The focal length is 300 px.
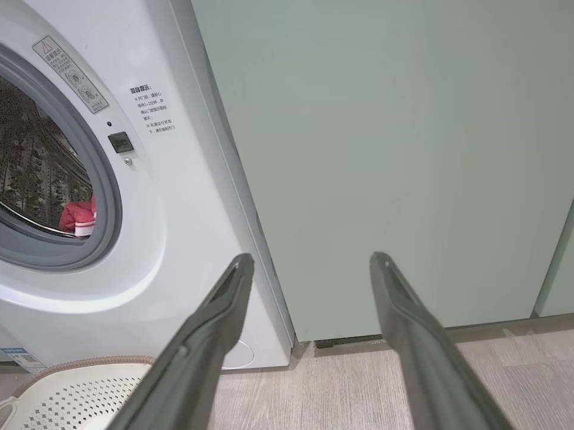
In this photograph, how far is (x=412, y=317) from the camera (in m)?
0.075

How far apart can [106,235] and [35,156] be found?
239 millimetres

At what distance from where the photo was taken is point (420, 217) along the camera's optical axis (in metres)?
0.384

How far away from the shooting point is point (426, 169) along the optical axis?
0.351 metres

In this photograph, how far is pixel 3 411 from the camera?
0.483 metres

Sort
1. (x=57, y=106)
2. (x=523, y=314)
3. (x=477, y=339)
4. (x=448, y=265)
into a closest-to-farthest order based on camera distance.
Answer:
(x=57, y=106)
(x=448, y=265)
(x=523, y=314)
(x=477, y=339)

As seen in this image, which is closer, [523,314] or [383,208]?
[383,208]

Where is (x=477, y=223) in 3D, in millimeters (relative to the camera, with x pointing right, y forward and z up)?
(262, 382, -10)

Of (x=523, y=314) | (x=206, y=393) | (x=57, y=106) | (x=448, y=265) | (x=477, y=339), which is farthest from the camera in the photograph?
(x=477, y=339)

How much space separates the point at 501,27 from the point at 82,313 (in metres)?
0.716

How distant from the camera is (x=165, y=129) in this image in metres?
0.341

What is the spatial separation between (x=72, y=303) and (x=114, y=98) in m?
0.404

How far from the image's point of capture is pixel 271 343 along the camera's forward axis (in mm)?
533

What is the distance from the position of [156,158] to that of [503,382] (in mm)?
657

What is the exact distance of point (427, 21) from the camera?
279mm

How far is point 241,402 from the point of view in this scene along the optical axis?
1.824ft

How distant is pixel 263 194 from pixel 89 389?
0.538 metres

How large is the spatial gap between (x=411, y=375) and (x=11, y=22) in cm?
46.8

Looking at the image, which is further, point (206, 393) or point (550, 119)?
point (550, 119)

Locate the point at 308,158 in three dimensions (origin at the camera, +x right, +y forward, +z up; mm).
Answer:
(27, 357, 67)

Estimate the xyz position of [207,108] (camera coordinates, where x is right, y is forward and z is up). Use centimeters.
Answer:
(-8.6, 34.2, 11.7)

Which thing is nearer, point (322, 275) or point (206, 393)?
point (206, 393)

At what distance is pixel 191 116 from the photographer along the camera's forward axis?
335mm
